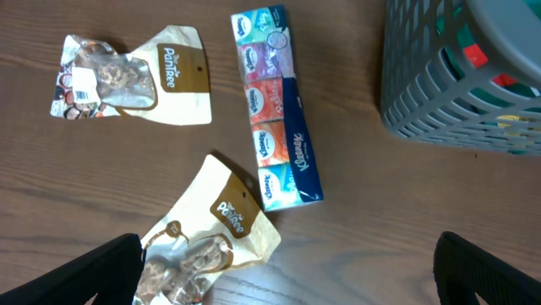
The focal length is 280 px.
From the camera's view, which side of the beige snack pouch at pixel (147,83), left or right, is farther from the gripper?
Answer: Left
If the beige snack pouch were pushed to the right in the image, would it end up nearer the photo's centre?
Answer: Yes
